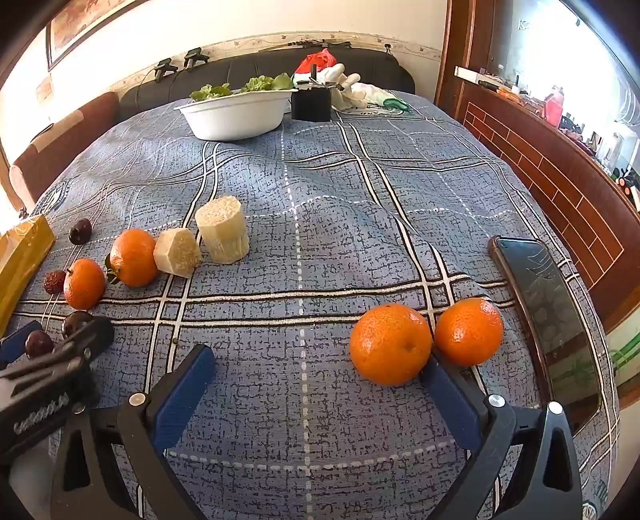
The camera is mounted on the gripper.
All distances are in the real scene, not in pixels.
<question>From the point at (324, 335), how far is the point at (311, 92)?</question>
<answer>30.0 cm</answer>
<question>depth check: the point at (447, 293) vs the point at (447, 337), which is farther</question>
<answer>the point at (447, 293)</answer>
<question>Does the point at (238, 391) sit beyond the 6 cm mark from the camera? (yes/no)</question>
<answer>yes</answer>
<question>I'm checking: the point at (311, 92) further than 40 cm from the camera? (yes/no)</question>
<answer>no</answer>
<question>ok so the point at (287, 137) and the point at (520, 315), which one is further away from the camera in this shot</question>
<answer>the point at (287, 137)</answer>
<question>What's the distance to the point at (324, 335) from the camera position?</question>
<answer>11.9 cm</answer>
